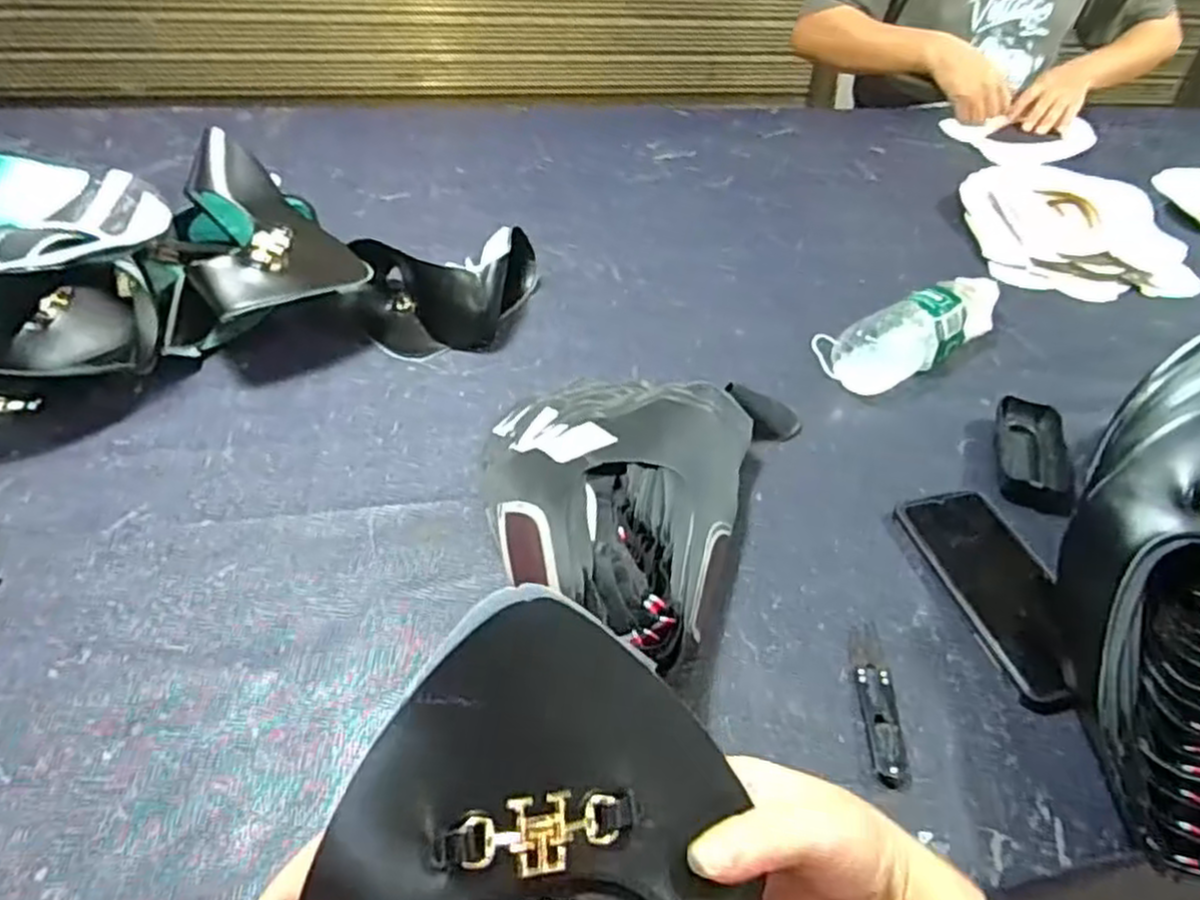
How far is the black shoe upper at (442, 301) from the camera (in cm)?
68.4
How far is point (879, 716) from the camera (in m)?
0.44
